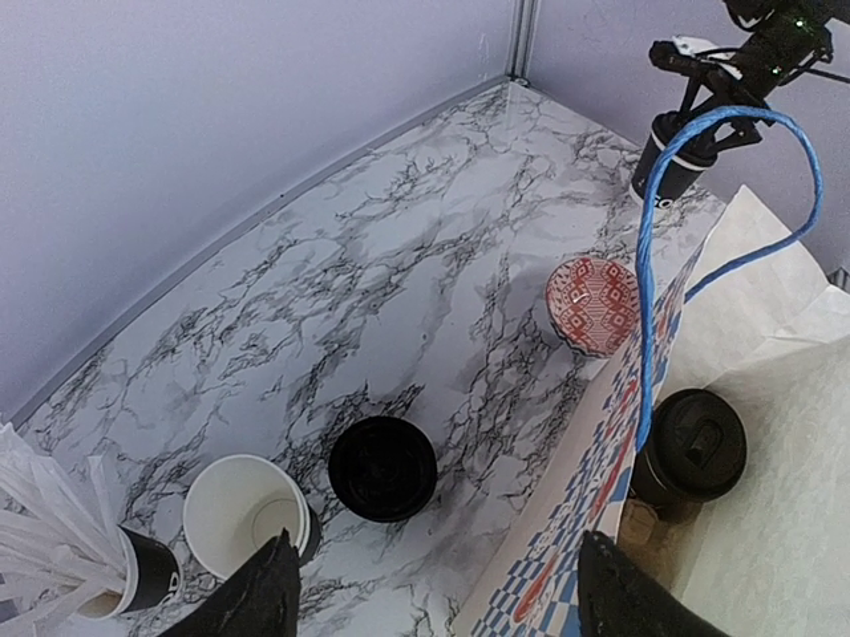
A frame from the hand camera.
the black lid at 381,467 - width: 90 mm
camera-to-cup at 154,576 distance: 282 mm
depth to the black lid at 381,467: 372 mm
